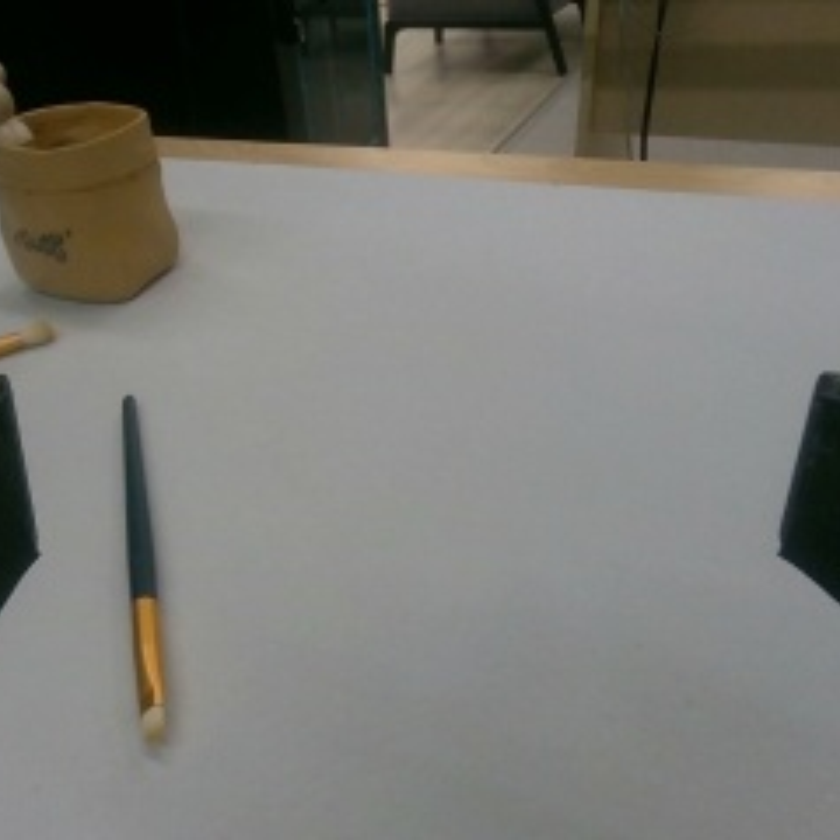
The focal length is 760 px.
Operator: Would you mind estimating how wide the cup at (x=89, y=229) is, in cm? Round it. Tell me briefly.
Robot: I'd say 8 cm.
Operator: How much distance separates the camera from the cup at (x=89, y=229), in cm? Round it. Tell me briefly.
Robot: I'd estimate 35 cm.
